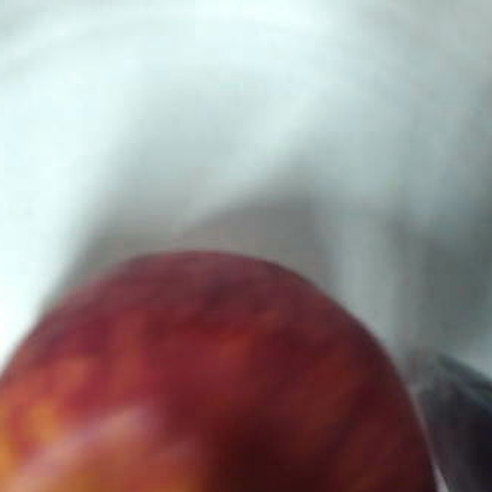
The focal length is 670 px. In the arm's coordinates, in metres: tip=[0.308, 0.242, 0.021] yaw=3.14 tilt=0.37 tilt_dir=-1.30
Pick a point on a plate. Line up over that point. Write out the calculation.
Plate: pixel (306, 75)
Spot straight below the gripper: (206, 366)
Gap right in the picture ≈ 0.019 m
Gap up in the picture ≈ 0.057 m
Picture right, in the arm's axes = (cos(yaw), sin(yaw)) = (cos(3.14), sin(3.14)) = (-1.000, 0.002)
Picture up, in the arm's axes = (-sin(yaw), cos(yaw)) = (-0.002, -1.000)
Move = gap right * picture right + gap up * picture up = 0.019 * (-1.000, 0.002) + 0.057 * (-0.002, -1.000) = (-0.019, -0.057) m
Goal = tip + move = (0.308, 0.242) + (-0.019, -0.057) = (0.289, 0.185) m
Distance to move = sqrt((-0.019)^2 + (-0.057)^2) = 0.060 m
Already lined up (within 0.02 m)? 0.060 >= 0.02, so no
